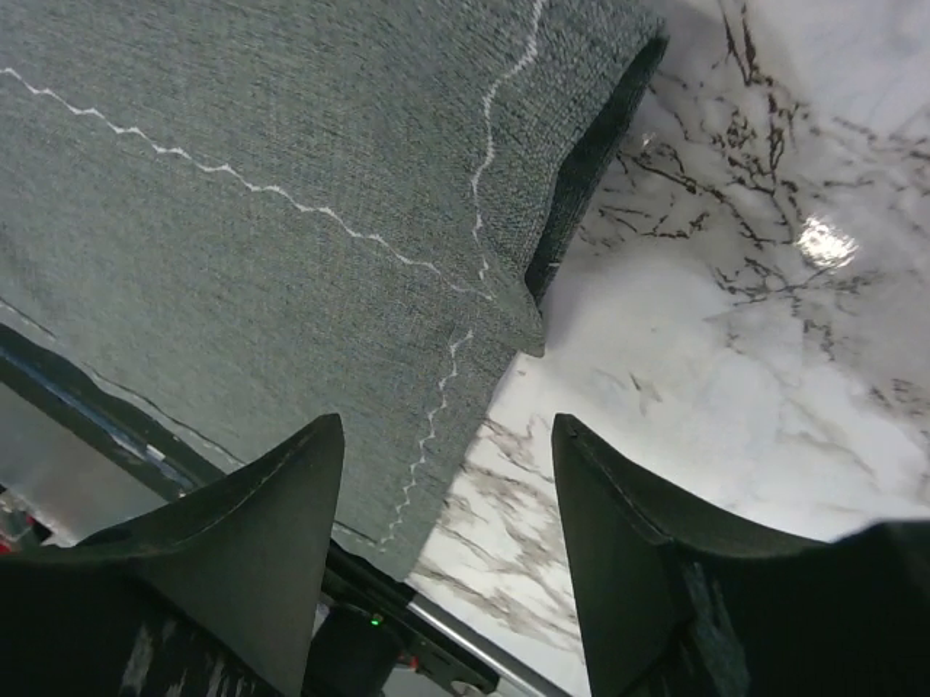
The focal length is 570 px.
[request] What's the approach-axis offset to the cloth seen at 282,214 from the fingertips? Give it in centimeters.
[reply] 10.3 cm along the approach axis.
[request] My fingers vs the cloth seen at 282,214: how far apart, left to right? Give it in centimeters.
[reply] Approximately 6.6 cm to the left.
